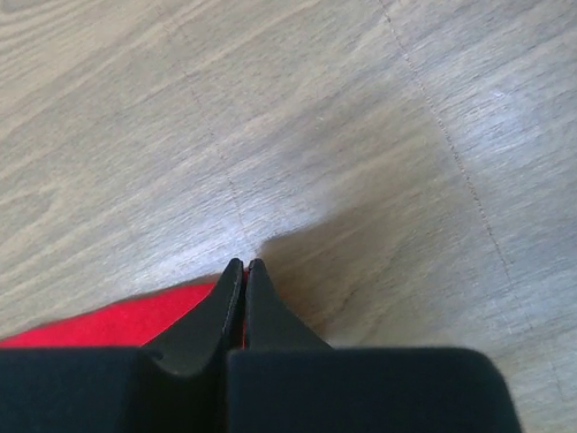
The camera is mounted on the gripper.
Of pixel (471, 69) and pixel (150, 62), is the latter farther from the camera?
yes
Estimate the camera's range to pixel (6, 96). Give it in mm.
179 mm
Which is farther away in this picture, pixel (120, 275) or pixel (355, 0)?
pixel (120, 275)
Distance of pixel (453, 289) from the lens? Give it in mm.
147 mm
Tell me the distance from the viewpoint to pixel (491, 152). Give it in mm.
139 mm
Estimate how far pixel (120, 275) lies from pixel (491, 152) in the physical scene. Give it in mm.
140 mm
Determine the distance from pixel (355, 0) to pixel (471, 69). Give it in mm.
42 mm
